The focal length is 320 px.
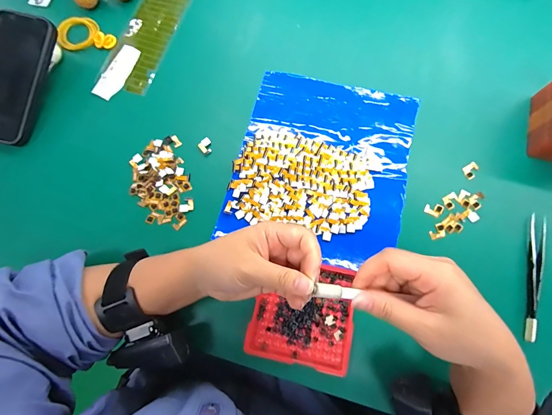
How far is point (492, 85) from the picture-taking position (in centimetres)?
38.1

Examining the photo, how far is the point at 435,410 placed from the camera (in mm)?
245

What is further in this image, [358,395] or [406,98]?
[406,98]

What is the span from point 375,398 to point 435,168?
0.814 ft

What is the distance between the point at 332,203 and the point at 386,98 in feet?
0.50

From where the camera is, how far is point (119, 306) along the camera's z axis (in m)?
0.27

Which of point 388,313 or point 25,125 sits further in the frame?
point 25,125

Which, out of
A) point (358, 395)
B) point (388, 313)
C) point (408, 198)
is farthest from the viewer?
point (408, 198)

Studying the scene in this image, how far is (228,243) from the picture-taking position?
0.27 metres

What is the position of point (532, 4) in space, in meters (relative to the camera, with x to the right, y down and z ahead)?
(0.341, -0.269, 0.420)

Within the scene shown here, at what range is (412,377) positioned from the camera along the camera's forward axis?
0.886 feet

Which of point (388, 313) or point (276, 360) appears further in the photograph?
point (276, 360)

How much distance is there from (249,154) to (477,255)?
27.0 cm

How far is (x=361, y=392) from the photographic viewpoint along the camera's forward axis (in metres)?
0.30

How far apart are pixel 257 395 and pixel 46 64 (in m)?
0.46

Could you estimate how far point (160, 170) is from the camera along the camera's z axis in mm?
368

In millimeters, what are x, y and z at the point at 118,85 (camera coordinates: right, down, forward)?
(-206, -159, 411)

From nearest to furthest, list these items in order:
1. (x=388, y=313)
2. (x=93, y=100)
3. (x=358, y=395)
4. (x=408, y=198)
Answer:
(x=388, y=313) < (x=358, y=395) < (x=408, y=198) < (x=93, y=100)

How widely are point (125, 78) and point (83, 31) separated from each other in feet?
0.34

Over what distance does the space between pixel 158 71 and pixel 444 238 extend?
40.4cm

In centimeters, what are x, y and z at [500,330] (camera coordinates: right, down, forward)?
(15.8, 8.6, 22.2)

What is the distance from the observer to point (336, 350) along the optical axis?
31.1cm

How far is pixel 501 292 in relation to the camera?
1.058 ft
